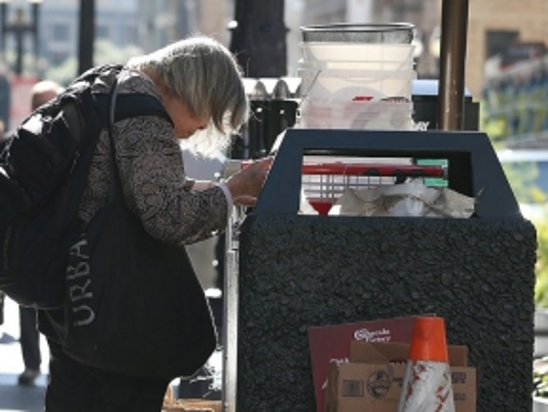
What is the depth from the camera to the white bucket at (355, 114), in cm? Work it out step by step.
Edge pixels: (299, 114), (411, 114)
Actual span across the view ≈ 34.2 cm
Span in the image = 411 - 299 = 112 px
Focal length ≈ 3330 px
Depth = focal length × actual span / span in the image = 3330 × 34.2 / 112 = 1016.8 cm
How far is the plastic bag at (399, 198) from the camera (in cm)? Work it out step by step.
Edge pixels: (340, 198), (474, 199)
Actual span across the view ≈ 35.5 cm
Span in the image = √((474 - 340)² + (199 - 198)²) = 134 px
Depth = focal length × actual span / span in the image = 3330 × 35.5 / 134 = 882.2 cm
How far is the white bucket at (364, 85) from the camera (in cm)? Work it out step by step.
Edge pixels: (300, 85), (412, 85)
Actual span across the view ≈ 36.0 cm
Span in the image = 412 - 300 = 112 px
Depth = focal length × actual span / span in the image = 3330 × 36.0 / 112 = 1070.4 cm
